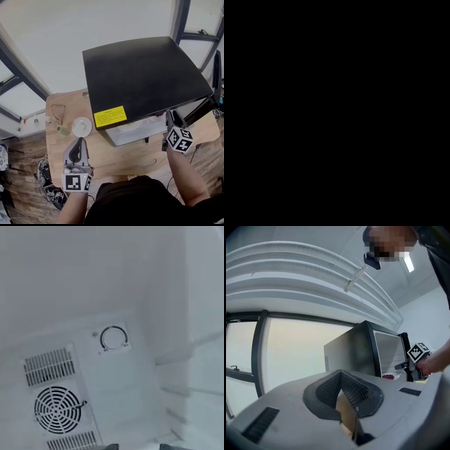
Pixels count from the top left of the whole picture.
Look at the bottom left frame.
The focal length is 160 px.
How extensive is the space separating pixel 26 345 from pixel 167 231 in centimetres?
26.6

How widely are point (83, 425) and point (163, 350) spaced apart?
7.05 inches

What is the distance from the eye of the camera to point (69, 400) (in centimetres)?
24.5

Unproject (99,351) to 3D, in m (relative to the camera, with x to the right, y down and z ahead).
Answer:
(-0.022, 0.023, 0.263)

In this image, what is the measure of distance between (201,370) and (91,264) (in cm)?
13.8

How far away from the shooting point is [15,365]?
0.859ft

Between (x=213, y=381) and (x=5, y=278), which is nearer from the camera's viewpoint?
(x=213, y=381)

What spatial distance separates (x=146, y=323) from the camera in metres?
0.227

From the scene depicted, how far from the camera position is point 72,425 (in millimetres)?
235

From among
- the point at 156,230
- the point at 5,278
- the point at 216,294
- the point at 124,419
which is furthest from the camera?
the point at 124,419

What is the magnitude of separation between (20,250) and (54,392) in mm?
209

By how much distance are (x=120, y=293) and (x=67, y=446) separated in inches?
10.27

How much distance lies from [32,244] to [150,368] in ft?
0.738

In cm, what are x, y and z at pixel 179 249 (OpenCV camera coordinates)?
(4.8, -6.8, 10.6)

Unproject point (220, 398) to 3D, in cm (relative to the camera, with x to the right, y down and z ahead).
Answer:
(7.9, 4.2, 9.2)

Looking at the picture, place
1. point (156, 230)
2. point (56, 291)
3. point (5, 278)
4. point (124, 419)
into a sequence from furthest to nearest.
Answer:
point (124, 419) → point (56, 291) → point (5, 278) → point (156, 230)

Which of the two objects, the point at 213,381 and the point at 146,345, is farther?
the point at 146,345

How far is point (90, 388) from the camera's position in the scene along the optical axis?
0.822ft

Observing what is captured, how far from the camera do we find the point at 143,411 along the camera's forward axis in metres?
0.238

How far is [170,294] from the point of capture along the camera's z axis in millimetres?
137

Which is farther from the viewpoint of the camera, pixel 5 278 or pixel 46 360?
pixel 46 360

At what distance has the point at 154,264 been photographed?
14.9 centimetres

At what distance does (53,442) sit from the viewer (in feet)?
0.761
